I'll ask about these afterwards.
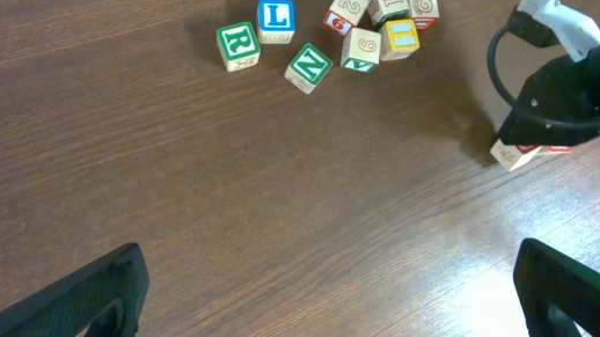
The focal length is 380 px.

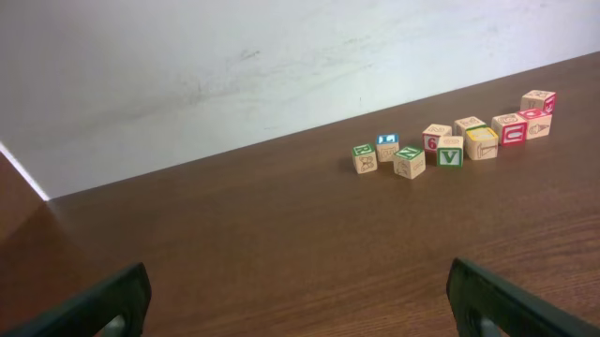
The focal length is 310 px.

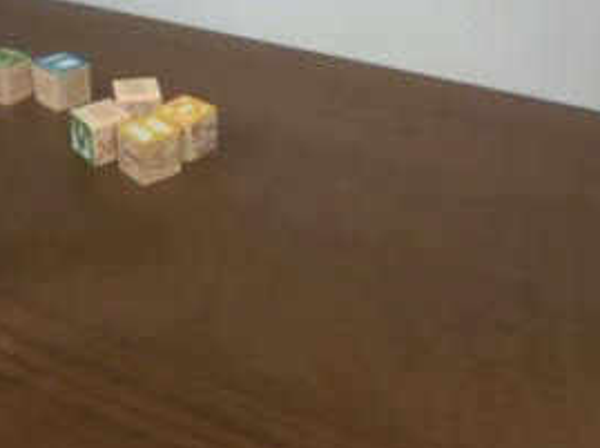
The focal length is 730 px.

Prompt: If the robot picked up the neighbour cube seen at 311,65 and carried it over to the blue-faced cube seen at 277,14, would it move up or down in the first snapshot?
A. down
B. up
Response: B. up

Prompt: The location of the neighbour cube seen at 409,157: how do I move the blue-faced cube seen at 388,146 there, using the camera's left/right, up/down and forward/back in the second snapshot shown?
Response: Right: 14 millimeters, down: 18 millimeters and back: 44 millimeters.

